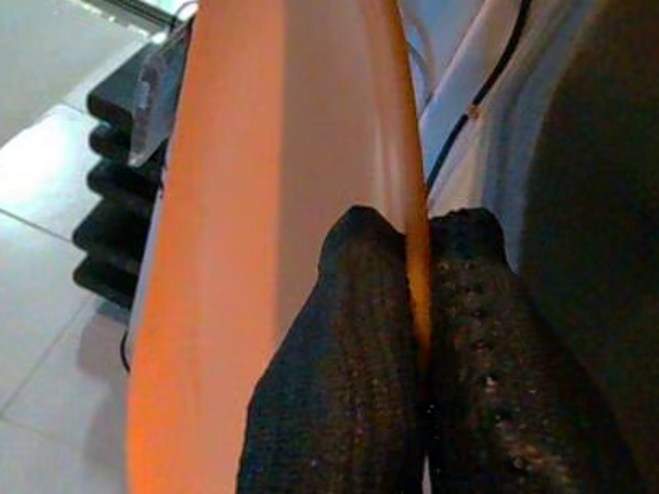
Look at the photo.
- Can you see whether pixel <293, 365> or pixel <31, 191> is farther from the camera?
1) pixel <293, 365>
2) pixel <31, 191>
- 2)
- In this picture, how far from the camera is pixel <188, 154>?
1) 6.9 in
2) 10.3 in
- 2)
- How far does the camera sit from pixel <216, 323>?
1) 9.1 in
2) 4.5 in
- 1)
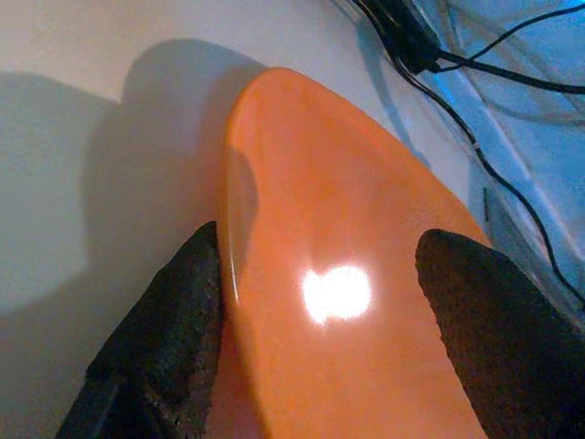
- Can you see whether pixel <36, 16> or pixel <493, 198> is farther from the camera?
1) pixel <493, 198>
2) pixel <36, 16>
- 1)
- In this picture, how far from the camera is pixel <471, 139>?
1) 16.9 in
2) 8.5 in
- 1)
- How far does the camera sit from pixel <16, 59>?
1) 3.7 in
2) 7.7 in
- 1)
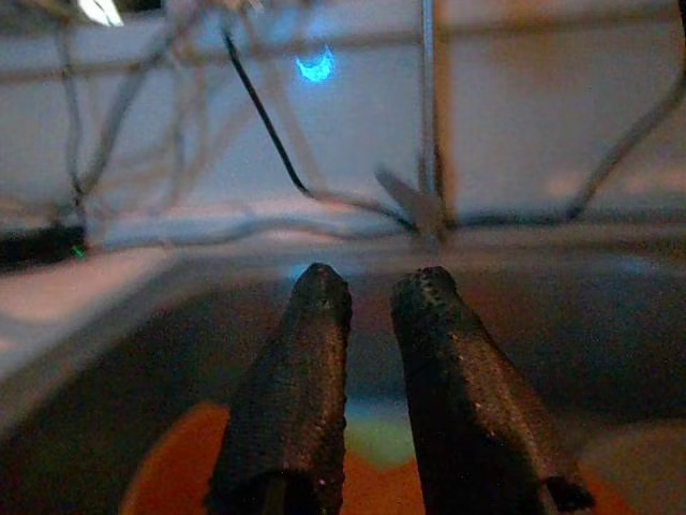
- Can you see whether pixel <505, 365> or pixel <262, 61> is farther from the camera?
1) pixel <262, 61>
2) pixel <505, 365>
- 1)
- In this picture, how far from the camera is pixel <523, 89>?
1) 16.6 in
2) 30.9 in
- 1)
- How far does the camera sit from pixel <379, 64>?
1) 16.6 in
2) 10.0 in
- 1)
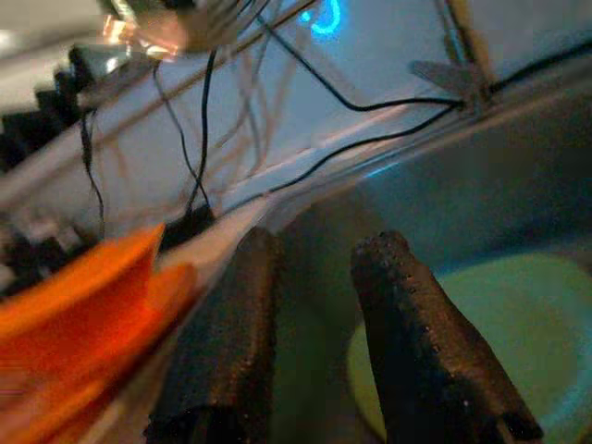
- Can you see whether pixel <376, 72> or pixel <548, 405> is farther from the camera?
1) pixel <548, 405>
2) pixel <376, 72>
- 2)
- In this picture, how far from the camera is pixel <553, 102>?
1) 13.5 in
2) 26.1 in
- 1)
- How far does the camera sit from pixel <441, 106>?
1) 10.6 in
2) 28.8 in
3) 17.4 in
- 3)
